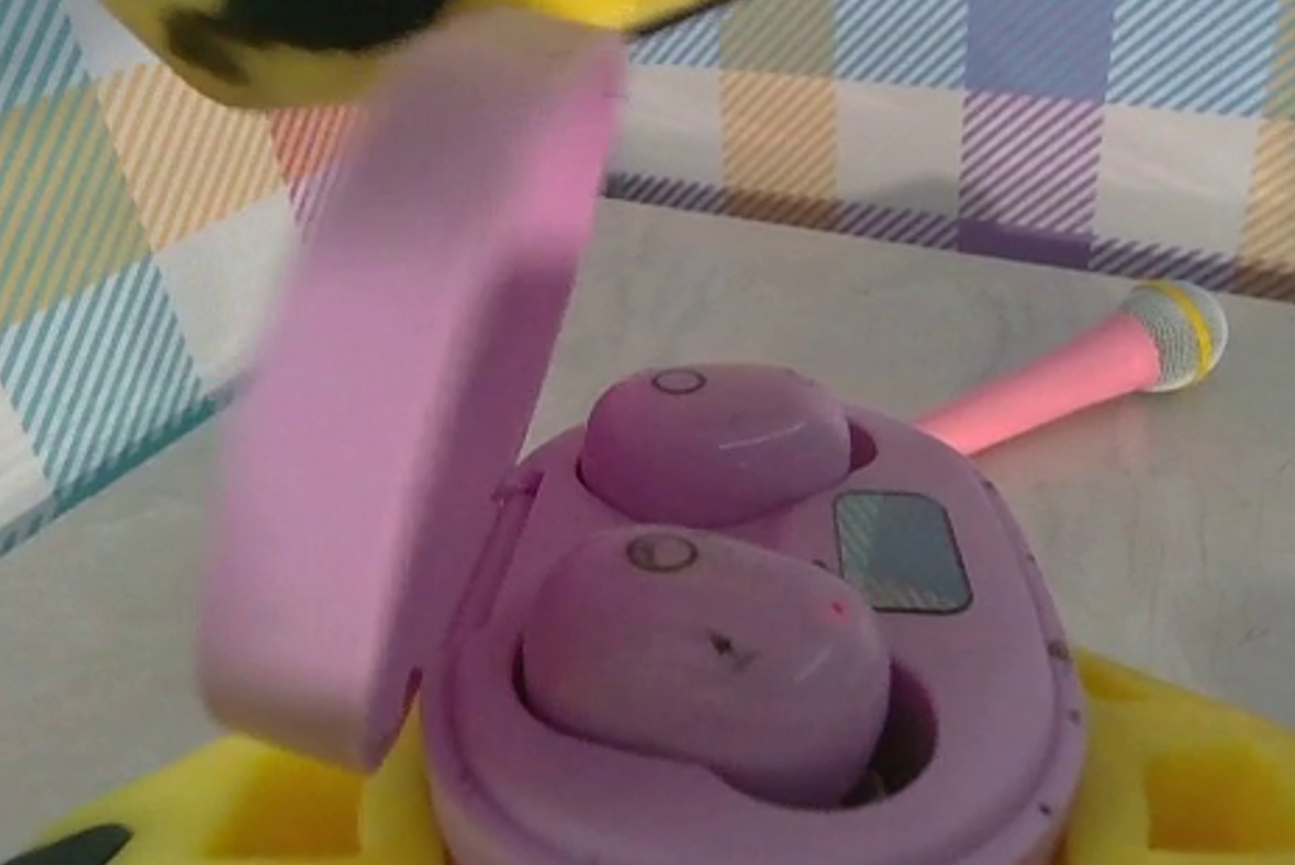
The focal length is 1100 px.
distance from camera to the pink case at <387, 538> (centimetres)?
About 4.6 centimetres.

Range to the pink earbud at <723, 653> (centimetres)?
About 5.8 centimetres.

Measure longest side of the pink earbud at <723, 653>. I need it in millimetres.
About 21 millimetres.

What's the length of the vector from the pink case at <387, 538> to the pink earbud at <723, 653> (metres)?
About 0.021 metres.

